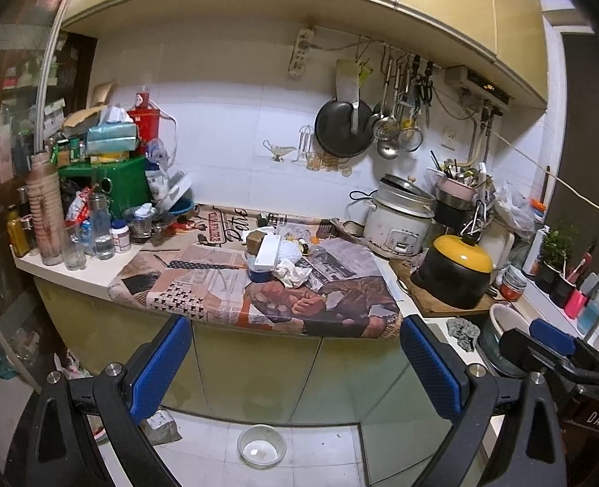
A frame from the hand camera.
Which one is closer to the lens, the spot at pixel (x=162, y=249) or the spot at pixel (x=280, y=411), in this image?

The spot at pixel (x=162, y=249).

The spot at pixel (x=452, y=332) — depth? Answer in cm.

54.1cm.

What's the distance from my viewpoint to the spot at pixel (x=275, y=445)? Answer in cm.

77.4cm.

Tell me how far it is between the spot at pixel (x=283, y=216) and the spot at pixel (x=162, y=249). Answer in cm.

49.8cm.

